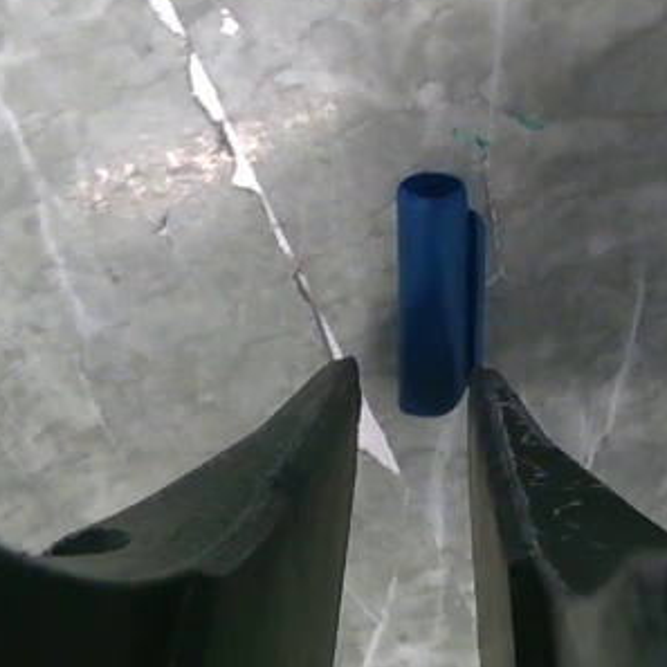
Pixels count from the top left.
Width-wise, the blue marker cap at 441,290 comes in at 0.6 inches.
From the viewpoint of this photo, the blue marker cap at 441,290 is 5.6 inches away.
